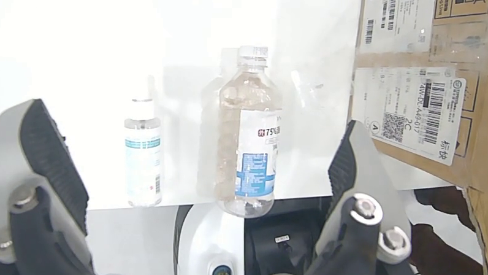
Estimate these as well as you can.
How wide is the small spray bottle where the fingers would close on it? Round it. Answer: approximately 4 centimeters
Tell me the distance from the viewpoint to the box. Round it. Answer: approximately 26 centimeters
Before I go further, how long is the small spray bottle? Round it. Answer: approximately 13 centimeters
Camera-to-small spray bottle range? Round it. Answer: approximately 30 centimeters
